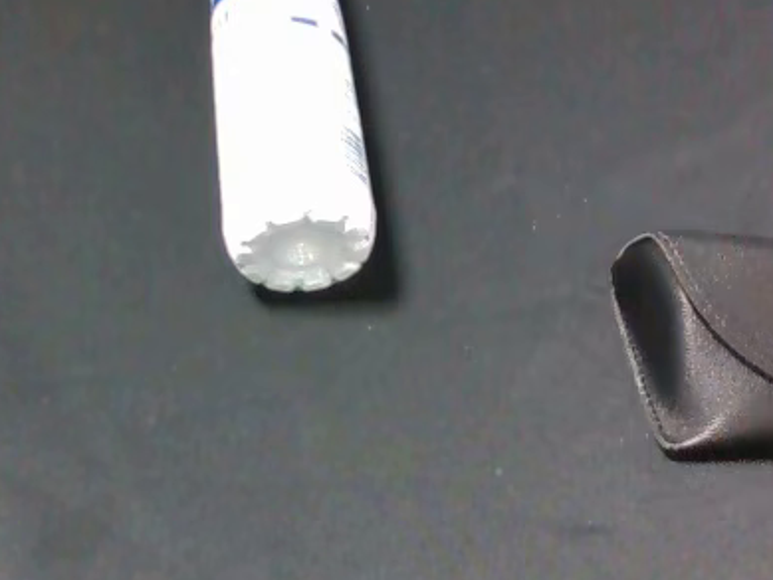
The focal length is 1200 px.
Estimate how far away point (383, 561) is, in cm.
37.2
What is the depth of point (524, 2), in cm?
49.4
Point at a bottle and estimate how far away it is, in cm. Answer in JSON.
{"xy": [296, 189], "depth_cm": 37.8}
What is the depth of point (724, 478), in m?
0.394
